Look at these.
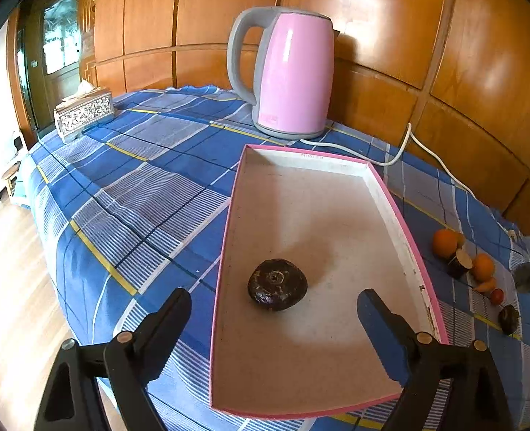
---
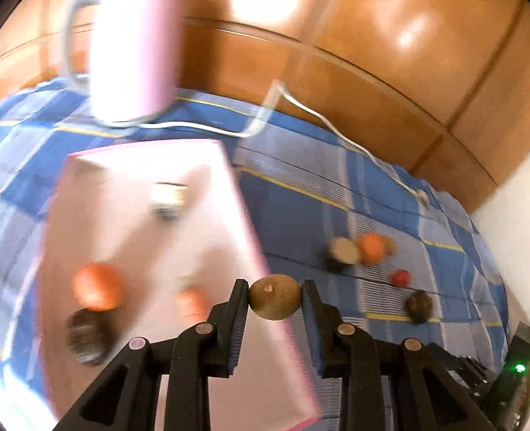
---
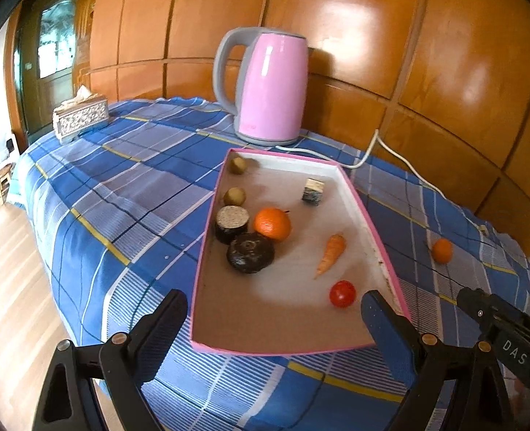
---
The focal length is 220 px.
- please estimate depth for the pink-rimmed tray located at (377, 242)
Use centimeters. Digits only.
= 23
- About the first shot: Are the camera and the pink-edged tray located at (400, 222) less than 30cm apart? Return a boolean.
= True
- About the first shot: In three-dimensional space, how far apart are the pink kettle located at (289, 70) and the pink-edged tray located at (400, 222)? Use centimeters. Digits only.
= 28
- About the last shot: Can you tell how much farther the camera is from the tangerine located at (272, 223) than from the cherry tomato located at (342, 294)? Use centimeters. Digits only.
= 4
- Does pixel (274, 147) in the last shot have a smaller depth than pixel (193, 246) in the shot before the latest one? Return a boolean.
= False
